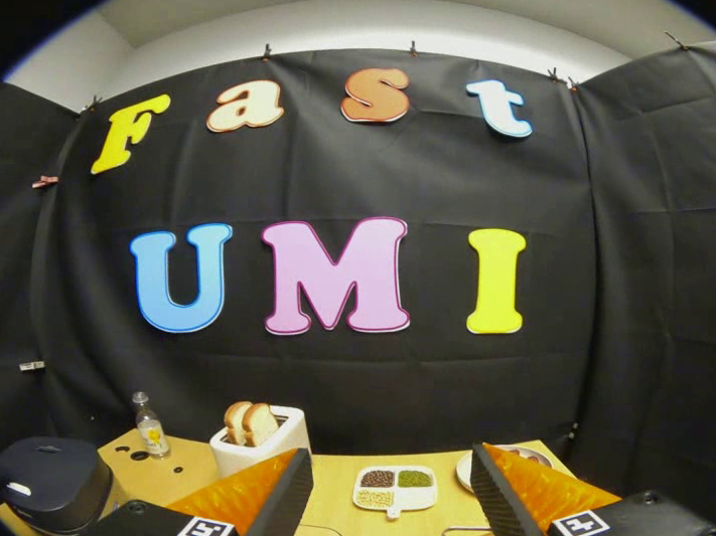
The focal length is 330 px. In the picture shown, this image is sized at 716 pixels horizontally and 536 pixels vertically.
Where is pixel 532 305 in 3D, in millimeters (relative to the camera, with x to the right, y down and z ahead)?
(478, 105, 788)

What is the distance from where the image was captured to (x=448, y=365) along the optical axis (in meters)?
0.764

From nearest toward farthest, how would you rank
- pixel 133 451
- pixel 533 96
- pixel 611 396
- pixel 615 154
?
pixel 133 451 < pixel 611 396 < pixel 615 154 < pixel 533 96

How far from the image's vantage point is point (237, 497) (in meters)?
0.080

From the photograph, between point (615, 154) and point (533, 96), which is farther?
point (533, 96)

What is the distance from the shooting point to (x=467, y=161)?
846 mm

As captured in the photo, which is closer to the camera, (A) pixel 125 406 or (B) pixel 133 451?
(B) pixel 133 451

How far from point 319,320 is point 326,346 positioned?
2.96 inches

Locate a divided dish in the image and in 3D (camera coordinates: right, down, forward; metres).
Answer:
[394,487], at (0.060, 0.472, 0.478)

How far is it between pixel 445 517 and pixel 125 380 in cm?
95.0

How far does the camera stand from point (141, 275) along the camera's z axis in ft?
2.525

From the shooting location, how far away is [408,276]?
2.576 feet

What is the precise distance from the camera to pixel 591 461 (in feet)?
2.059

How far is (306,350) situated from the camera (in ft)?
2.495

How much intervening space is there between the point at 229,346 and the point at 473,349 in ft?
2.083

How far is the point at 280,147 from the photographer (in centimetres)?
83.8

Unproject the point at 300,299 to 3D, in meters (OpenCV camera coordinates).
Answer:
(-0.141, 0.084, 0.773)

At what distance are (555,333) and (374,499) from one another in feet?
2.294
